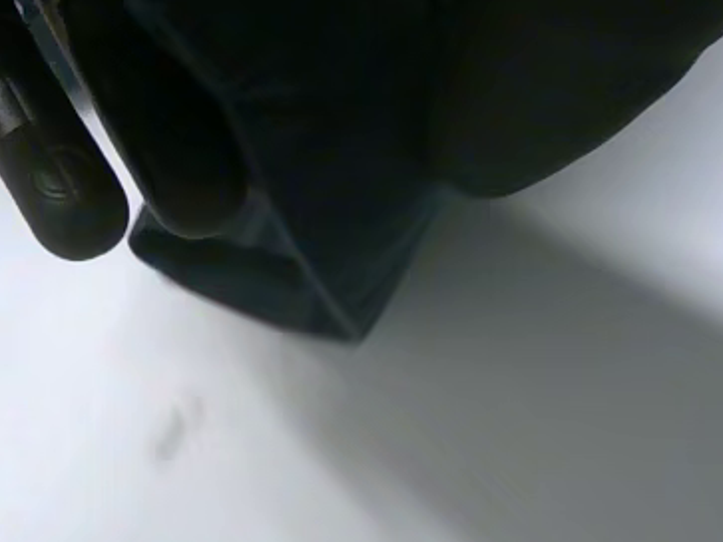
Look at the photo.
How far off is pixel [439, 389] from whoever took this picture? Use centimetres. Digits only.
22.0
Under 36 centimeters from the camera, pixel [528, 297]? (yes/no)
Yes
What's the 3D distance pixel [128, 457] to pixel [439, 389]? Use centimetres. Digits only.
12.4
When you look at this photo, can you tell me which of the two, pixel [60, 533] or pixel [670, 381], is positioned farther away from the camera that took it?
pixel [60, 533]
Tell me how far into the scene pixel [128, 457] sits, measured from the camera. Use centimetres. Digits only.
27.7
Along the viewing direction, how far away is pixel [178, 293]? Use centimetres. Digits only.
29.8
